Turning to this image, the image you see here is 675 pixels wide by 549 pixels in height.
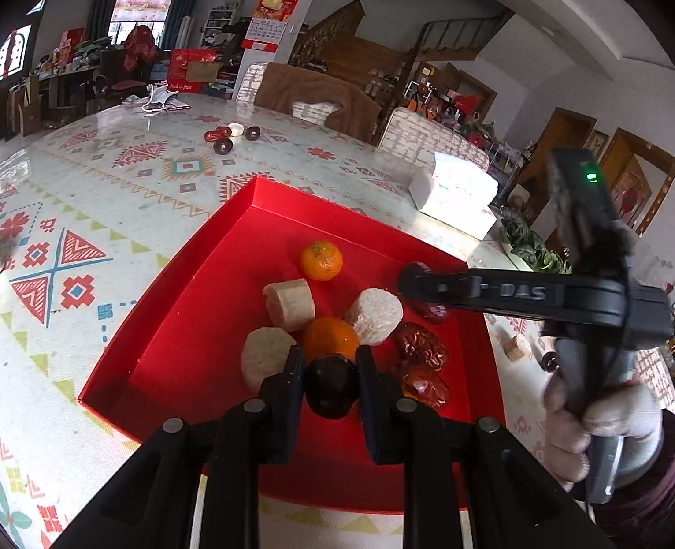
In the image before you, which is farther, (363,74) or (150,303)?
(363,74)

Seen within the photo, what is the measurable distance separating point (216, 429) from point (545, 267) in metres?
0.55

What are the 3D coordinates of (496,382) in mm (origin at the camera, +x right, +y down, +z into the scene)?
(116, 77, 160)

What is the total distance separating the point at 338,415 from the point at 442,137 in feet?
3.07

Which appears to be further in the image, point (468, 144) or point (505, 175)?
point (505, 175)

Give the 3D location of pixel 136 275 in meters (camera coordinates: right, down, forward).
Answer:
(-0.145, 0.000, 0.157)

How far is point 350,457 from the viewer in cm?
12.5

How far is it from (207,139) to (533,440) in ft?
1.81

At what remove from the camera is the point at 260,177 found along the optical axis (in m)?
0.24

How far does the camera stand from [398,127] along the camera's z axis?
30.65 inches

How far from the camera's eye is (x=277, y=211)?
257mm

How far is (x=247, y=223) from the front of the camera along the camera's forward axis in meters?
0.23

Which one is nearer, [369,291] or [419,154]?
[369,291]

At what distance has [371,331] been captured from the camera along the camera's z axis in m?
0.17

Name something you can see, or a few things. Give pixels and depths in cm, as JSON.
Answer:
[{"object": "white tissue box", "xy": [456, 192], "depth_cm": 38.1}, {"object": "red tray", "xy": [165, 338], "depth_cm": 13.4}, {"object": "dark round fruit", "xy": [331, 391], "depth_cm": 9.7}]

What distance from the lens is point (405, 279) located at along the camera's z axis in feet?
0.59

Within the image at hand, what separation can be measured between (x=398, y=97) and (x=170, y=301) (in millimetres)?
2882

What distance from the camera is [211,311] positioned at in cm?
16.0
